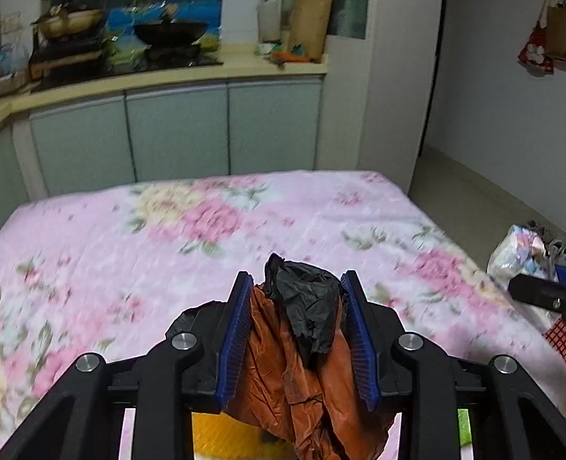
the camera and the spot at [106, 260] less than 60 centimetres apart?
Yes
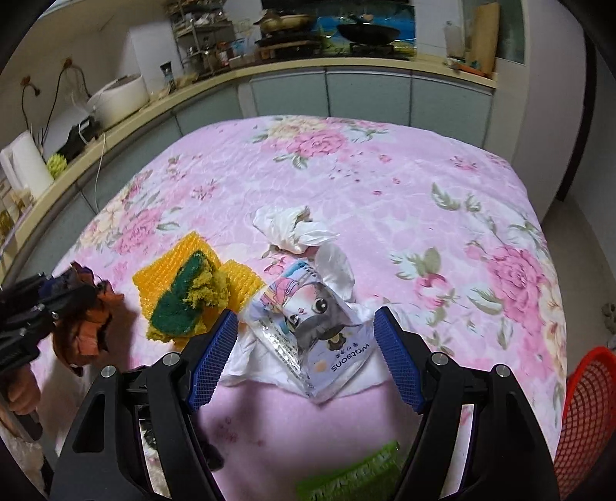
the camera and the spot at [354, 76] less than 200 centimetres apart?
Yes
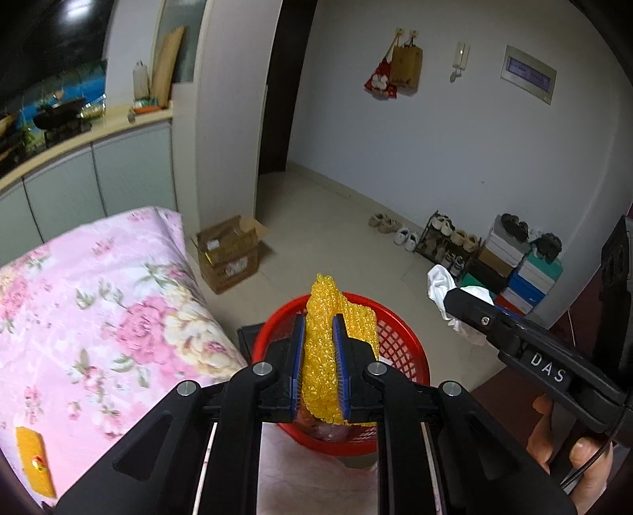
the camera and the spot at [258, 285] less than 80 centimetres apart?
No
